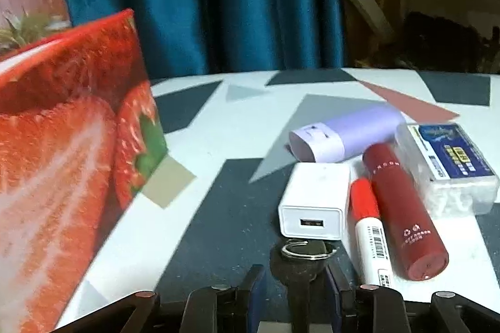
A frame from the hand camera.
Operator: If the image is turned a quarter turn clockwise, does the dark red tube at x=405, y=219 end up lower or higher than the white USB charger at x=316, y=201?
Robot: lower
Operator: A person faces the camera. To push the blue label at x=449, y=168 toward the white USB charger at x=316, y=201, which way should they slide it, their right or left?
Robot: right
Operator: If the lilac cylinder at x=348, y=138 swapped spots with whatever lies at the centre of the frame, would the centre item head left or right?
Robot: right
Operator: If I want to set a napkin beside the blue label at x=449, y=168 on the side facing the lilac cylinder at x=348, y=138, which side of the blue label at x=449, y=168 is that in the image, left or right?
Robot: left
